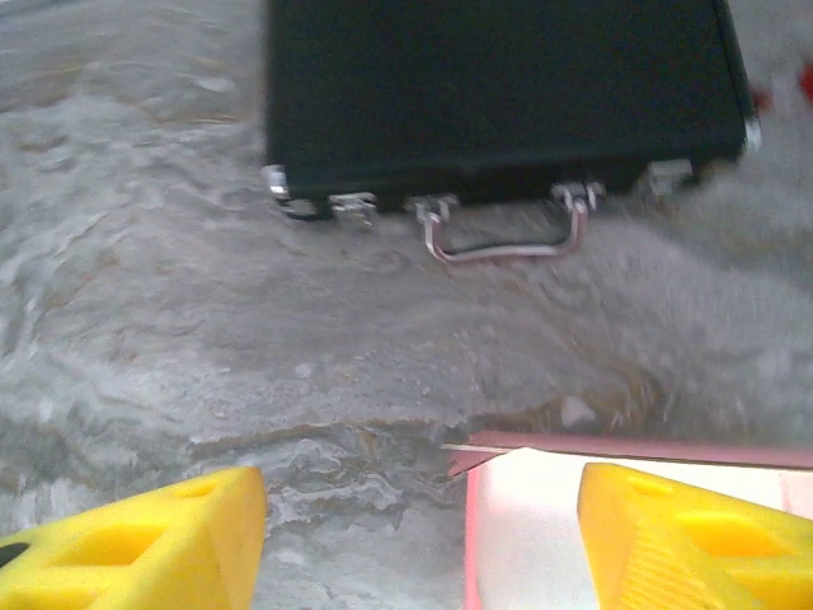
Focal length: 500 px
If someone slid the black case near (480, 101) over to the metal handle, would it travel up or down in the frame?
down
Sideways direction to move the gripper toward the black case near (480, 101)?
right
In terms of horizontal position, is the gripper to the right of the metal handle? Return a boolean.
false
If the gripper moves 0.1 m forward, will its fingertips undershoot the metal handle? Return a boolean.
true
